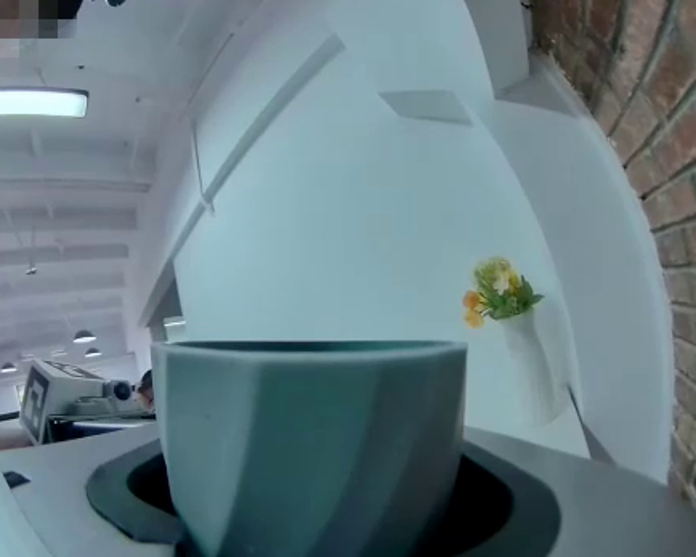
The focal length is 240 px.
What's the range from the camera to point (169, 167), in m? Use a full sentence. Answer: The estimated depth of point (169, 167) from the camera is 1.88 m.
What's the range from the camera to point (416, 235), in m? Use a full sentence. Answer: The estimated depth of point (416, 235) from the camera is 0.66 m.
What's the range from the camera to point (156, 164), in m? Use a full sentence. Answer: The estimated depth of point (156, 164) from the camera is 2.20 m.
What's the range from the camera to point (132, 167), in m? Use a full sentence. Answer: The estimated depth of point (132, 167) from the camera is 2.10 m.
What's the range from the camera to point (340, 162), in m? Use a full sentence. Answer: The estimated depth of point (340, 162) from the camera is 0.81 m.
